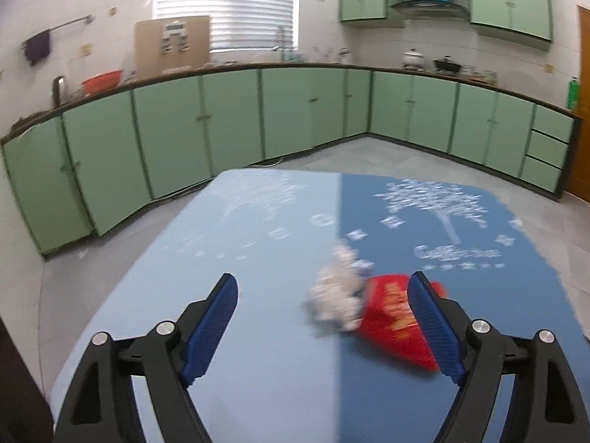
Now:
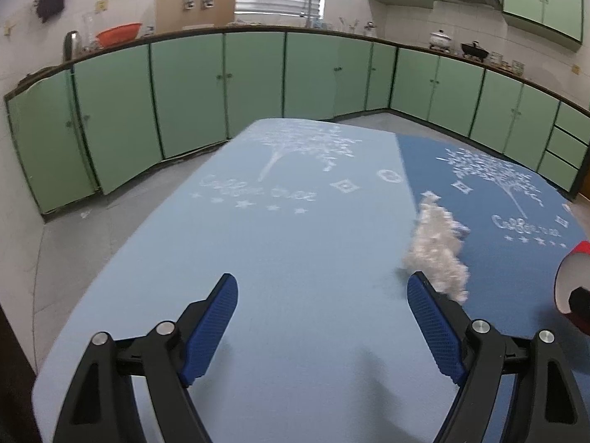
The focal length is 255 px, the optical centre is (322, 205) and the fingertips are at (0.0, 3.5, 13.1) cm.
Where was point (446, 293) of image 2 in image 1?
[334, 321]
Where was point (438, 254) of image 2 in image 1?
[325, 292]
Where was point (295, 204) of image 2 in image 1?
[237, 252]
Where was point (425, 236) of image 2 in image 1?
[323, 276]
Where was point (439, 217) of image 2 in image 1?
[338, 260]
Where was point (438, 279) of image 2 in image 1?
[323, 311]
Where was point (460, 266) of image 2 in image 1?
[349, 299]
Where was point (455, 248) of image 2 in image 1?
[352, 284]
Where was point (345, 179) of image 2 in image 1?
[282, 227]
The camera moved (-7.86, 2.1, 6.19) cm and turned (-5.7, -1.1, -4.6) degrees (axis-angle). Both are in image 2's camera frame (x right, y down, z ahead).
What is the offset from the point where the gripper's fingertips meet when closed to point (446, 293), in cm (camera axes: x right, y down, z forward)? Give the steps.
Match in image 1: (334, 321)
Lens distortion: too large to triangulate
Estimated depth ≈ 15.6 cm
Right of the camera ≈ 8.7 cm
Down from the camera ≈ 6.1 cm
Offset = (right, down, depth) - fingertips = (8.7, 6.1, 15.6) - (0.0, 3.5, 13.1) = (8.7, 2.6, 2.5) cm
Is that point where the fingertips would close? no
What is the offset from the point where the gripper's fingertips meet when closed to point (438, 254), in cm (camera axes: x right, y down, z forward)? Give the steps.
Match in image 1: (325, 292)
Lens distortion: too large to triangulate
Estimated depth ≈ 16.3 cm
Right of the camera ≈ 8.1 cm
Down from the camera ≈ 3.4 cm
Offset = (right, down, depth) - fingertips = (8.1, 3.4, 16.3) - (0.0, 3.5, 13.1) = (8.1, -0.1, 3.2) cm
Is that point where the fingertips would close? no
